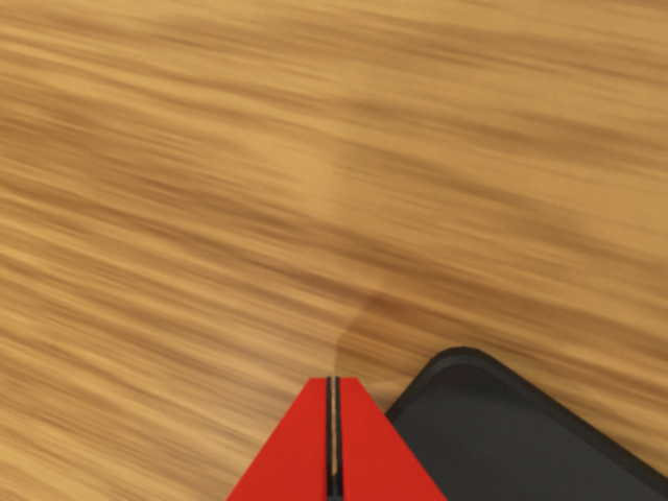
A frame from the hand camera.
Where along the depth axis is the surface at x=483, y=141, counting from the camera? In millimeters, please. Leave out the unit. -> 101
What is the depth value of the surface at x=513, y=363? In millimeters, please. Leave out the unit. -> 112
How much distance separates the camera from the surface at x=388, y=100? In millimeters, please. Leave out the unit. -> 105
